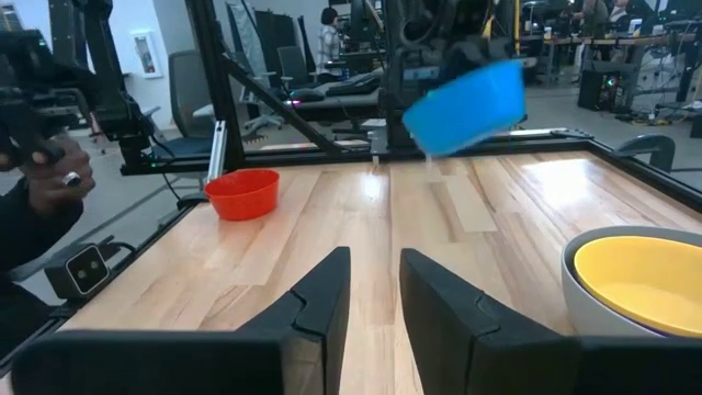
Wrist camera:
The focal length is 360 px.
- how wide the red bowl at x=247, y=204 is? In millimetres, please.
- 100 mm
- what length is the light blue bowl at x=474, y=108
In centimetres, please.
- 10.3 cm
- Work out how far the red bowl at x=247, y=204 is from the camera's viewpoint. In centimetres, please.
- 53.1 cm
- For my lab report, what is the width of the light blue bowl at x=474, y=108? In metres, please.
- 0.055 m
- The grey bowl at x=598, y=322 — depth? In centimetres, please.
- 24.8 cm
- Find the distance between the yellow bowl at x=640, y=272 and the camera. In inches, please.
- 12.3 in
